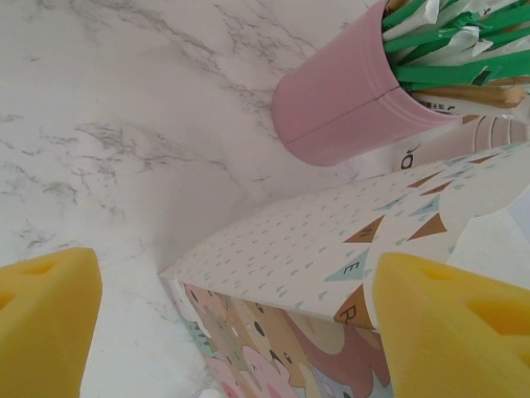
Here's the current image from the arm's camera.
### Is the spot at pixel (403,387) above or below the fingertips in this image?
below

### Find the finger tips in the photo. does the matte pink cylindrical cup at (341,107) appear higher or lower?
higher

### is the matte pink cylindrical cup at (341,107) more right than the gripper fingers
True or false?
true

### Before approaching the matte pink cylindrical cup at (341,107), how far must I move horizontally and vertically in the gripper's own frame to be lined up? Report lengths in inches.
3.1 to the right, then 2.1 down

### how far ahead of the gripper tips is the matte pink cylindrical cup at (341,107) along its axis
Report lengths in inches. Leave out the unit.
8.7

